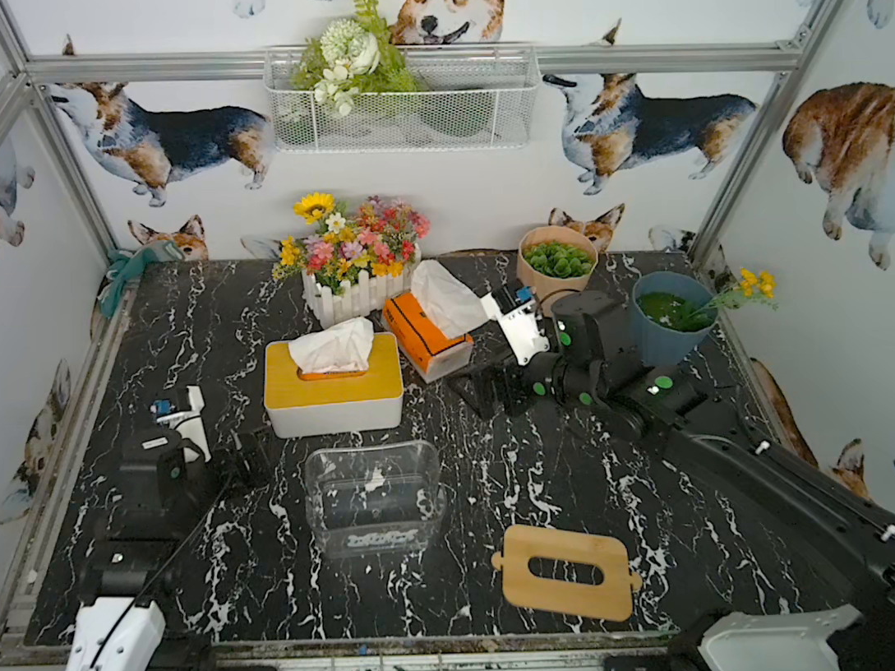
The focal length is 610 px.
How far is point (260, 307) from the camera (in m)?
1.169
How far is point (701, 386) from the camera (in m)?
0.568
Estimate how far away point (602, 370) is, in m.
0.594
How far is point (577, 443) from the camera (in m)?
0.978
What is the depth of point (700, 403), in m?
0.552
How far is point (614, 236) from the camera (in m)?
1.256
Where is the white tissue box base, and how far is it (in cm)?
(333, 418), 96.4 cm
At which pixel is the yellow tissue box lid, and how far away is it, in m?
(384, 377), 0.961 m
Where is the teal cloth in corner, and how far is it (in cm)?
(124, 263), 120.9 cm
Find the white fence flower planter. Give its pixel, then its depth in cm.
(350, 261), 103.5 cm
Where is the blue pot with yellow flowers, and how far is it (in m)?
(671, 315), 1.051 m
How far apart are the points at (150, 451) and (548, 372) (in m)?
0.419
